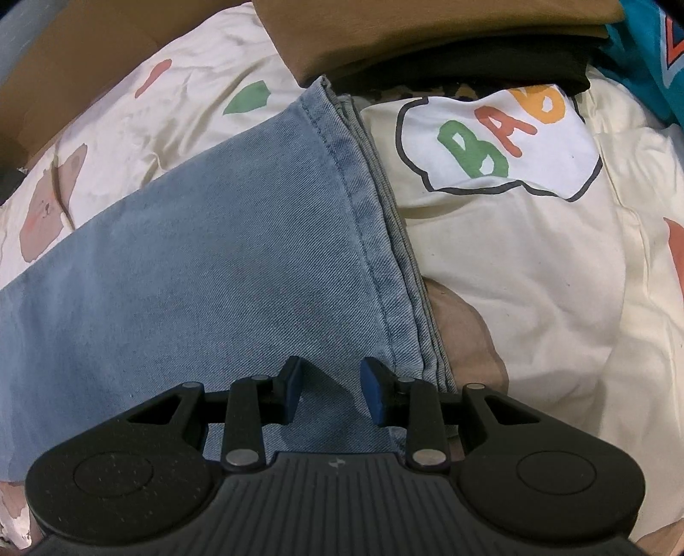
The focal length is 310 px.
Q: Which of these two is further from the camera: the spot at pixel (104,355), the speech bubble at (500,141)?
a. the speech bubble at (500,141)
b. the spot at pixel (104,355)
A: b. the spot at pixel (104,355)
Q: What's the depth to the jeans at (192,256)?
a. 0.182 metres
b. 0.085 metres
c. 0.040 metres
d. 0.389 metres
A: a. 0.182 metres
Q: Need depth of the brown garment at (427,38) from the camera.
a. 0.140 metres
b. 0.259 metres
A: a. 0.140 metres
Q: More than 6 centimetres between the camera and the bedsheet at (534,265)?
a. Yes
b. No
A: a. Yes
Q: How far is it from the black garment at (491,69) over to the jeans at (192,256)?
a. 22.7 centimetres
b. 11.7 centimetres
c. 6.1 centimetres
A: a. 22.7 centimetres
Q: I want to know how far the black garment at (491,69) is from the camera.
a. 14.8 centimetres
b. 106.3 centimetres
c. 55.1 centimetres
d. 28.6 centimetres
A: a. 14.8 centimetres
